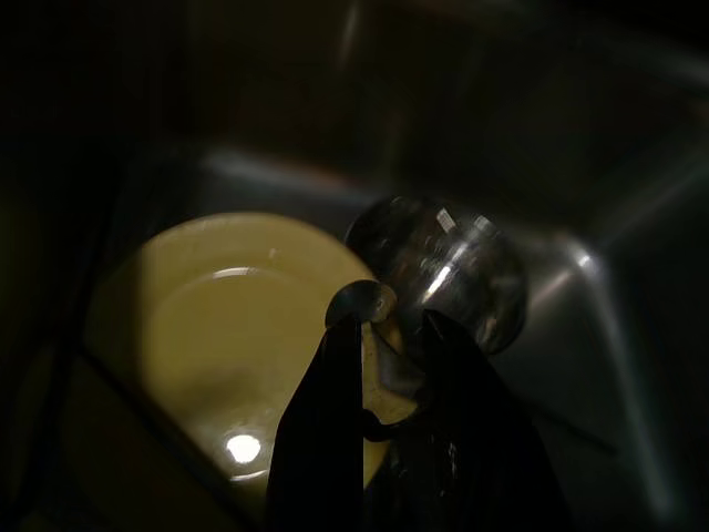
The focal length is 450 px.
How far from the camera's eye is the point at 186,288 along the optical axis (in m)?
0.262

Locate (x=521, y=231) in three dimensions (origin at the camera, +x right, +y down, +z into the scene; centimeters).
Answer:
(15.9, -2.1, 42.9)

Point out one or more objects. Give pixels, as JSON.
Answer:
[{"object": "small glass bowl", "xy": [442, 266]}]

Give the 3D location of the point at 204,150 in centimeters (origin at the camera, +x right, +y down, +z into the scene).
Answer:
(-12.2, -8.4, 36.8)

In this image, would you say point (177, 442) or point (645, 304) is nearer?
point (177, 442)

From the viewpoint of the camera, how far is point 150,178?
0.341 meters

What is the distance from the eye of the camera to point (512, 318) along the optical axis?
1.074 feet

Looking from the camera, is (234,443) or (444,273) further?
(444,273)

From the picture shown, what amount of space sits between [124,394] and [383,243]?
19.9cm

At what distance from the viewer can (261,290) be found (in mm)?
275

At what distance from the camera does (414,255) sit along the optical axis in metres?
0.348

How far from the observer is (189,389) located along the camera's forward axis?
238 millimetres

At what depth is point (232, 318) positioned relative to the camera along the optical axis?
262mm

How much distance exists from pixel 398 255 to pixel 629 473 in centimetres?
24.0

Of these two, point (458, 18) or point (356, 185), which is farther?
point (356, 185)

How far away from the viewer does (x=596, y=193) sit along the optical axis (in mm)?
395

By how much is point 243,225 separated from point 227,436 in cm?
12.3

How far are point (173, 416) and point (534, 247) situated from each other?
1.122 feet
